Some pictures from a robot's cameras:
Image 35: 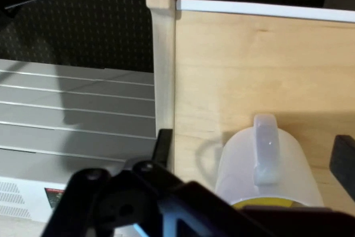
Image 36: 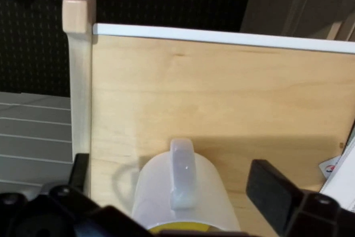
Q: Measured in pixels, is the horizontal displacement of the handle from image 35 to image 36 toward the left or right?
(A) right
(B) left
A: (B) left
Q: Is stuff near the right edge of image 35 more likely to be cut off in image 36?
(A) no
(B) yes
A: (A) no
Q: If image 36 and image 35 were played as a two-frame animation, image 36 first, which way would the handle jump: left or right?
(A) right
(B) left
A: (A) right
